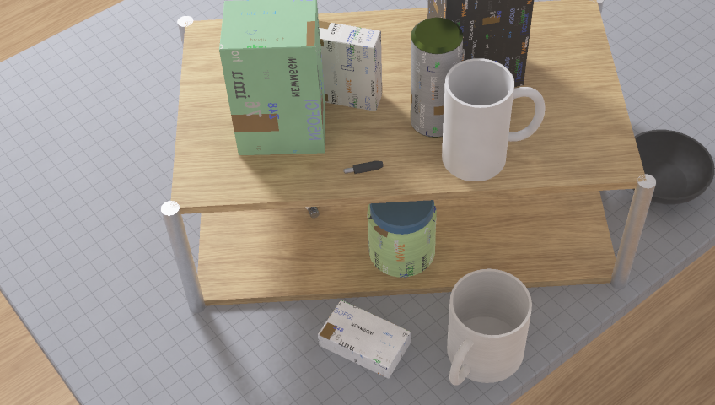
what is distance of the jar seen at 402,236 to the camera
roughly 1.21 metres
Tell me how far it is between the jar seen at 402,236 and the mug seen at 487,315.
roughly 0.14 metres
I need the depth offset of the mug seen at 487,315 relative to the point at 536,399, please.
roughly -0.95 metres
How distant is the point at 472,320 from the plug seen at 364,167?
roughly 0.24 metres
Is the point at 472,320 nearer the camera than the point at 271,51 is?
nope
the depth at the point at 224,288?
roughly 1.28 metres
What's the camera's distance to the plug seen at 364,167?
roughly 1.14 metres
